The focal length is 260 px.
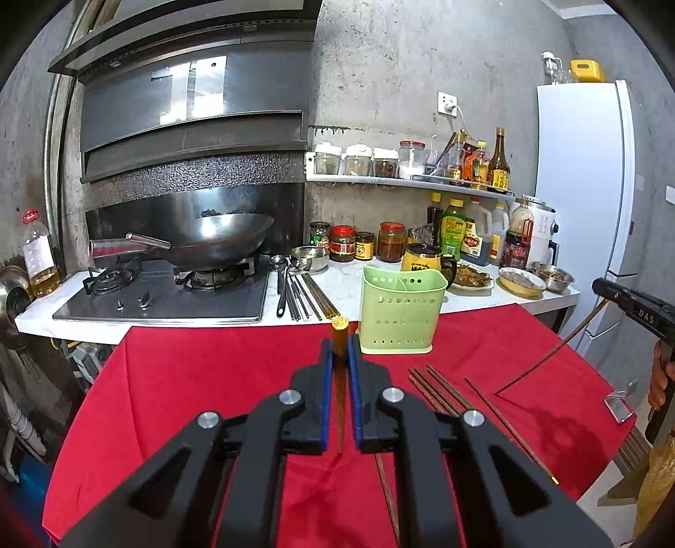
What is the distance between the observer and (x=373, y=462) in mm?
252

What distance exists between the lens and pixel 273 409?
0.07 meters

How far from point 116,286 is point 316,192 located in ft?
2.36

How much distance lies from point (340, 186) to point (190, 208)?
524 millimetres

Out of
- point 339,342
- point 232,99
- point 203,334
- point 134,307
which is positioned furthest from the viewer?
point 232,99

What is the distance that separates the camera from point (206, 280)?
24.59 inches

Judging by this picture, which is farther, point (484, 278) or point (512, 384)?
point (484, 278)

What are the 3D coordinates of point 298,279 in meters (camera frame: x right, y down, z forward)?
(-0.108, -0.014, 0.734)

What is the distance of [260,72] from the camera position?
57.2 centimetres

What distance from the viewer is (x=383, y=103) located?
72.6 cm

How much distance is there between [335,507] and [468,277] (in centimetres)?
69.9

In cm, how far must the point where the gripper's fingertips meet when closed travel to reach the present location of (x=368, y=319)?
29.3

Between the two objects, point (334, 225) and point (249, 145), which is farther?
point (334, 225)

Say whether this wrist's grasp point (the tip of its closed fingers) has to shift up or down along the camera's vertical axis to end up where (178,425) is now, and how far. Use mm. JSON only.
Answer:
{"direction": "down", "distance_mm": 157}

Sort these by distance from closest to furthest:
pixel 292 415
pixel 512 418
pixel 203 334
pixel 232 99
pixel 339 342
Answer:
1. pixel 292 415
2. pixel 339 342
3. pixel 512 418
4. pixel 203 334
5. pixel 232 99

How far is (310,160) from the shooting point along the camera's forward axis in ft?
2.45

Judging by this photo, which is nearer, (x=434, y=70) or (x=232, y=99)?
(x=232, y=99)

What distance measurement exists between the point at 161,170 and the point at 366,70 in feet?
2.57

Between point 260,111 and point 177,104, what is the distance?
28.8 centimetres

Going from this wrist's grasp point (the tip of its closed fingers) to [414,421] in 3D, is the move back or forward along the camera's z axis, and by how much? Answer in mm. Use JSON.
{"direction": "back", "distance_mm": 69}

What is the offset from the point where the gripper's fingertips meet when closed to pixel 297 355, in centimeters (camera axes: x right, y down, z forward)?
(-6.7, 8.7, 29.9)

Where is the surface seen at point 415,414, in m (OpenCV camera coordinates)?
(0.022, 0.037, 0.064)

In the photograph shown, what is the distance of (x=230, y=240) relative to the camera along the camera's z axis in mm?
517

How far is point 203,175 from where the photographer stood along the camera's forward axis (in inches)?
28.79

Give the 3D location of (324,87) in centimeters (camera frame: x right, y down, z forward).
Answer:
(-4.0, -64.4, 67.5)

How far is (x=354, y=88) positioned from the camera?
27.14 inches

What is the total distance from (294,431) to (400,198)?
3.008 ft
